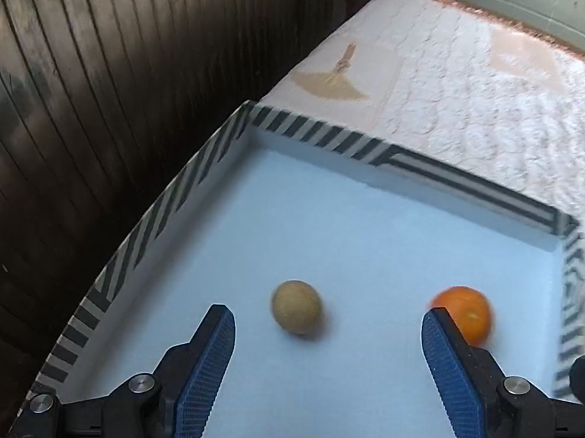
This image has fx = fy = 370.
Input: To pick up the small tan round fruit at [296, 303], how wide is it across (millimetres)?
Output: 24
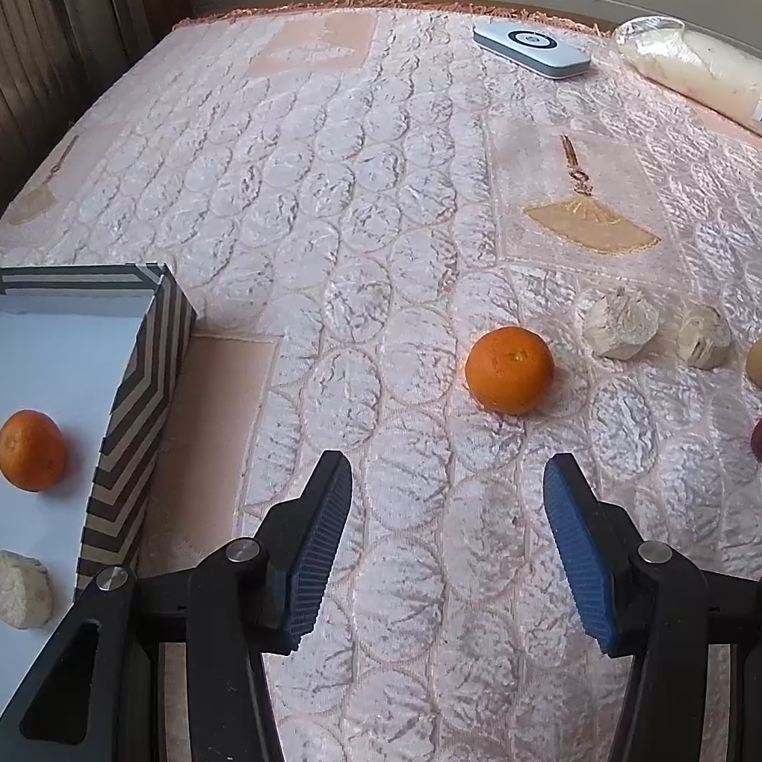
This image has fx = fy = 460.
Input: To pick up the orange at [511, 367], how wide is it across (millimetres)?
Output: 31
